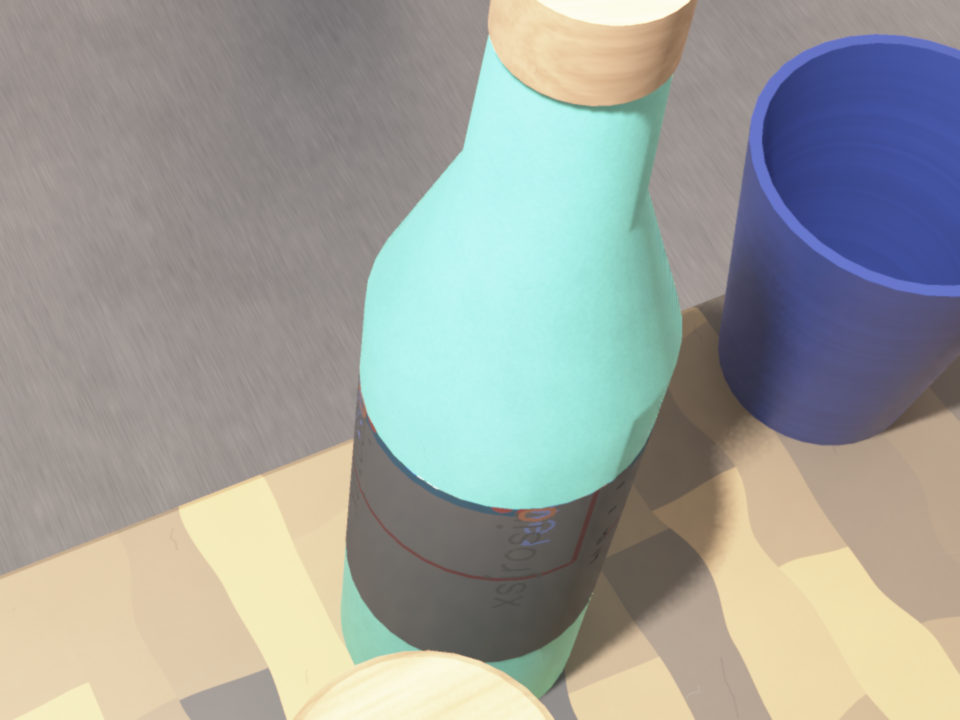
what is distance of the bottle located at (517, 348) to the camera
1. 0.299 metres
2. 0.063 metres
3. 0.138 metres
1
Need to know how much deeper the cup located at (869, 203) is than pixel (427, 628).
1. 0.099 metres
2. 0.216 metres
1
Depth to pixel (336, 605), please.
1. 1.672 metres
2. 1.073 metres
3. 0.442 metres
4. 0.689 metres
3
